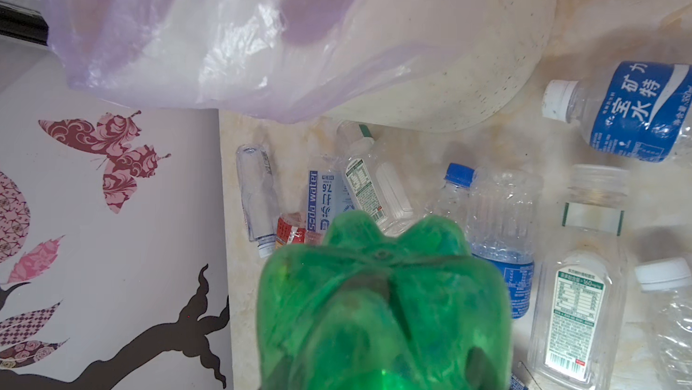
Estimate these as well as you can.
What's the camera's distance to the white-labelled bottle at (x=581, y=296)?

~23 cm

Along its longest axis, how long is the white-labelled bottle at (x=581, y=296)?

~16 cm

